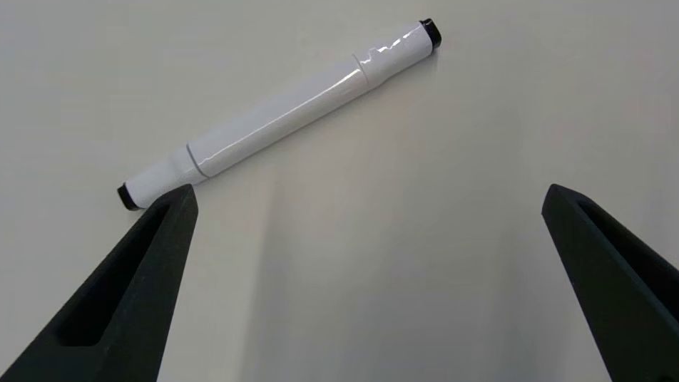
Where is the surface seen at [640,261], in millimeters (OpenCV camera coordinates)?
(59, 14, 89)

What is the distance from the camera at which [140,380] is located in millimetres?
81

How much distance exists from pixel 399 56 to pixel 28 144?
184mm

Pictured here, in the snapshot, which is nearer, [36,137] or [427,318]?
[427,318]

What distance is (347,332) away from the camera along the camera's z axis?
0.20 metres

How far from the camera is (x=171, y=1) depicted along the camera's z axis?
0.742ft

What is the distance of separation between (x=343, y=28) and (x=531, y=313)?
15.2 cm

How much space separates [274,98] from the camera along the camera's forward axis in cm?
20.5

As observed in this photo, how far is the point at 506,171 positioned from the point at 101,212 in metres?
0.19

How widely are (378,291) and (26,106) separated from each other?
0.19 m

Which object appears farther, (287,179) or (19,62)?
(19,62)

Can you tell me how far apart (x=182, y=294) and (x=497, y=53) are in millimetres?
179

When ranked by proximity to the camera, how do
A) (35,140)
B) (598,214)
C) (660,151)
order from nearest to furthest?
(598,214) < (660,151) < (35,140)

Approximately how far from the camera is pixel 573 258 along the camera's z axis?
106 millimetres

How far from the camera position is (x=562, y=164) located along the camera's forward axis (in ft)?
0.65

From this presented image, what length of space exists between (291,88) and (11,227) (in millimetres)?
154

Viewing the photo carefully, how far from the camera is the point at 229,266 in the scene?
0.21 meters

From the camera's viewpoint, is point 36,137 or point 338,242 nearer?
point 338,242

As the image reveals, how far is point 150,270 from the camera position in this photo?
8.7 centimetres

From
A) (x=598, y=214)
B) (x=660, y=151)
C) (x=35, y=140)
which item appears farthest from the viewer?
(x=35, y=140)

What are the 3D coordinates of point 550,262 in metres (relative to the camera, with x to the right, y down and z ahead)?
(0.090, 0.031, 0.195)

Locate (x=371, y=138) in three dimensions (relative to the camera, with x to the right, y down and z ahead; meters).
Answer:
(0.015, -0.023, 0.209)

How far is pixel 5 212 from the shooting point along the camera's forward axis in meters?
0.23
